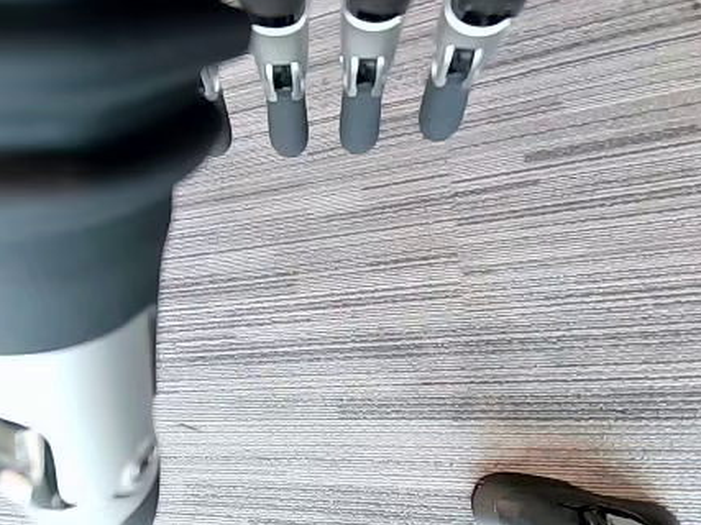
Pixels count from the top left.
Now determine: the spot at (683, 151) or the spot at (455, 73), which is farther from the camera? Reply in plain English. The spot at (683, 151) lies farther out.
